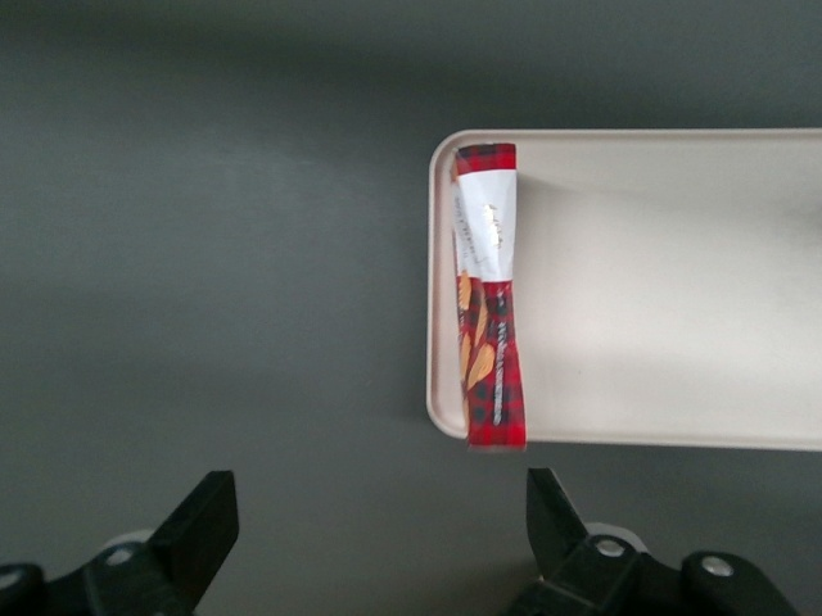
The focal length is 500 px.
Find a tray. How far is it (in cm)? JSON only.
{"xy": [669, 257], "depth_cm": 41.8}
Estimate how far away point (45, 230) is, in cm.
46.4
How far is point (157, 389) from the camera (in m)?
0.474
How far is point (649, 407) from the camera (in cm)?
43.4
